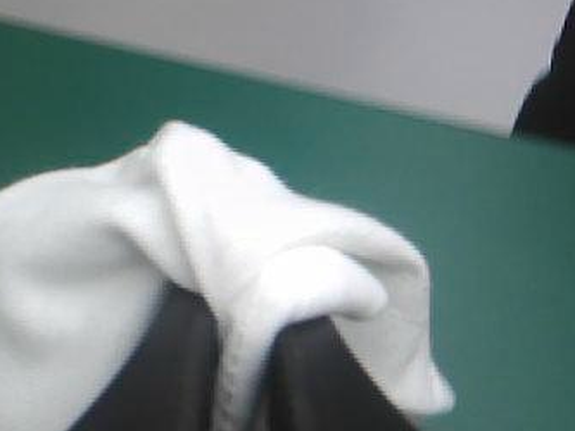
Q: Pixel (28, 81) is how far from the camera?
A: approx. 75.8 cm
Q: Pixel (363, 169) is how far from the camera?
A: approx. 70.4 cm
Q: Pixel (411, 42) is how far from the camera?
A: approx. 196.1 cm
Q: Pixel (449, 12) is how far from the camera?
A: approx. 202.4 cm
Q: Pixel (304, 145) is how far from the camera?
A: approx. 72.0 cm
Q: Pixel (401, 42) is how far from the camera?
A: approx. 196.0 cm
